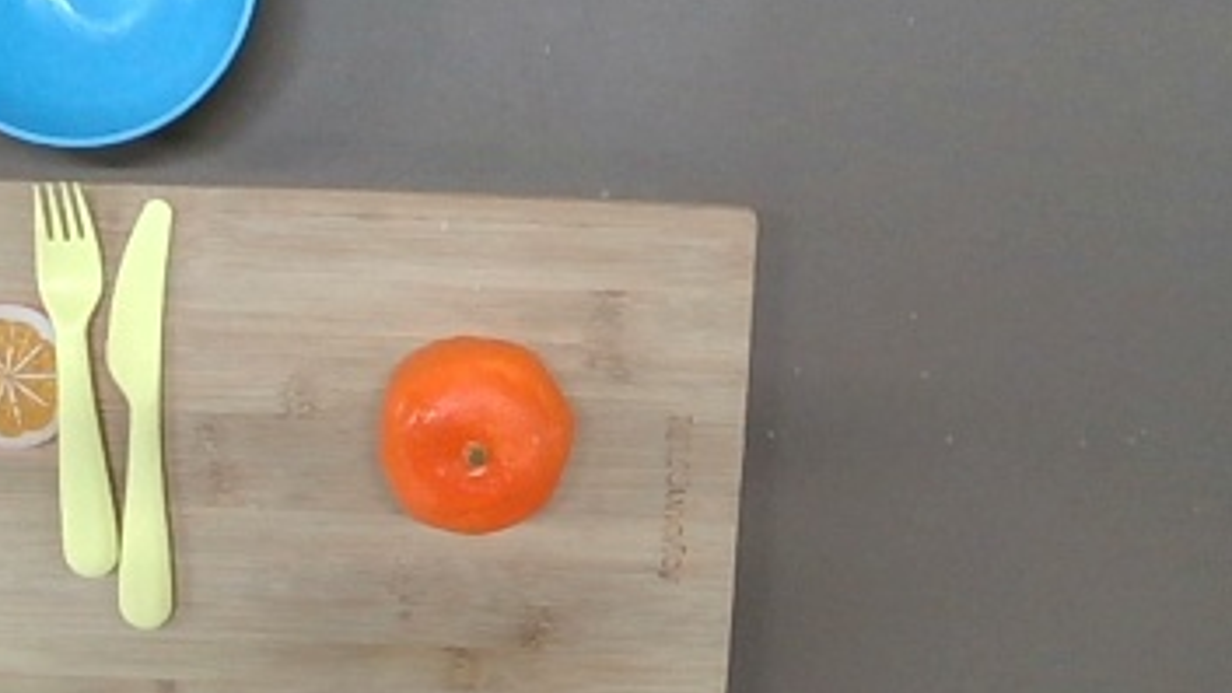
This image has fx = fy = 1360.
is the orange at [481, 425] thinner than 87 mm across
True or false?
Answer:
true
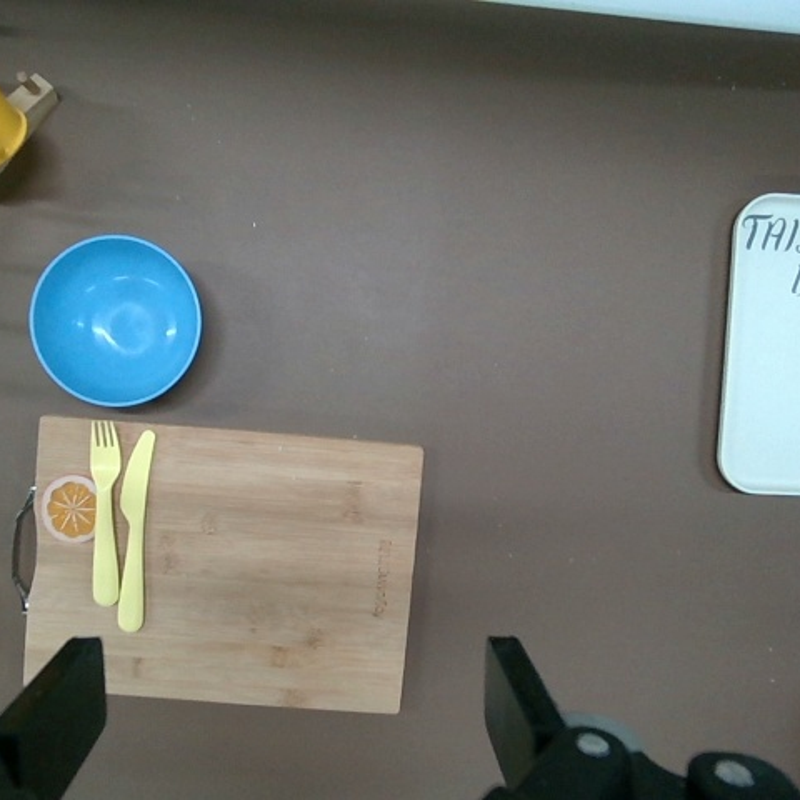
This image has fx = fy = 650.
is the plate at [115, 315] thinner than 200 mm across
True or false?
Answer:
true
